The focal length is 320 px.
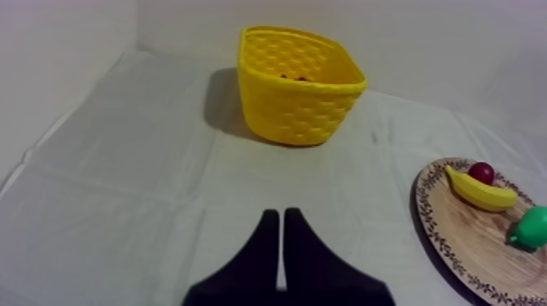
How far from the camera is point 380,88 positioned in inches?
27.14

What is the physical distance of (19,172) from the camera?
0.326 m

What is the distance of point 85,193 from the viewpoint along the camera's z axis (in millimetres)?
333

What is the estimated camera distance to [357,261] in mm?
332

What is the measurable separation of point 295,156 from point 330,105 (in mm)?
91

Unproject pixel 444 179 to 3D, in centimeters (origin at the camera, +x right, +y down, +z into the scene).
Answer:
(28.4, 4.0, 46.5)

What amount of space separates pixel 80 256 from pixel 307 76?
0.512 meters

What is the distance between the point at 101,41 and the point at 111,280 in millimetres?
460

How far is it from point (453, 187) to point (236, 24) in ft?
1.742

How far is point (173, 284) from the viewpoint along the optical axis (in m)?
0.273

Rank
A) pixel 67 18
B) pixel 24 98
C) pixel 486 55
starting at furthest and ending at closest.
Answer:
pixel 486 55, pixel 67 18, pixel 24 98

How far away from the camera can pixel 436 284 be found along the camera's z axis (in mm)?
316

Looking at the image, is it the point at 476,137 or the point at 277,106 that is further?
the point at 476,137

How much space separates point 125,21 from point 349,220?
0.602m

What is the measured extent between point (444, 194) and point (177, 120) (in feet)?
1.427

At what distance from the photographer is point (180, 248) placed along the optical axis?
0.306 meters

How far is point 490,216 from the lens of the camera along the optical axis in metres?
0.421

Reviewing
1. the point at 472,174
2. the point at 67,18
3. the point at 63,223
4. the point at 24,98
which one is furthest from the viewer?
the point at 472,174

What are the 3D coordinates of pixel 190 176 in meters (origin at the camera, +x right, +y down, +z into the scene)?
(-0.106, 0.027, 0.392)

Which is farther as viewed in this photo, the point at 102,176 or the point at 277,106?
the point at 277,106

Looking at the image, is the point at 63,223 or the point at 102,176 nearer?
the point at 63,223

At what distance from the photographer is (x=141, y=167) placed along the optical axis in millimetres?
386

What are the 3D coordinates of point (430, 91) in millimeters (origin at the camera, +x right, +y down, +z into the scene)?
(376, -153, 678)
